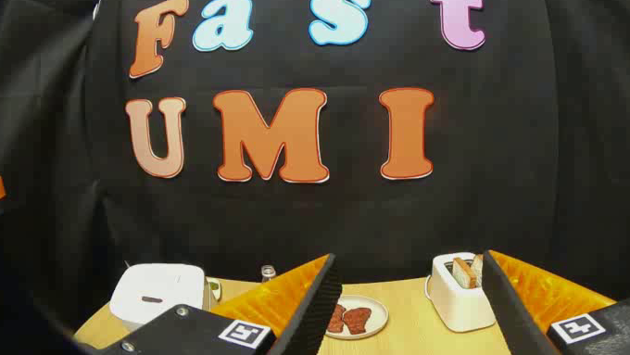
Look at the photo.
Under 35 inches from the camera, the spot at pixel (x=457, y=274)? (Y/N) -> Y
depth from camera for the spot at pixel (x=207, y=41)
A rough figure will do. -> about 87 centimeters
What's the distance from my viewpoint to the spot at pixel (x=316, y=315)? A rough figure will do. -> about 12 centimeters
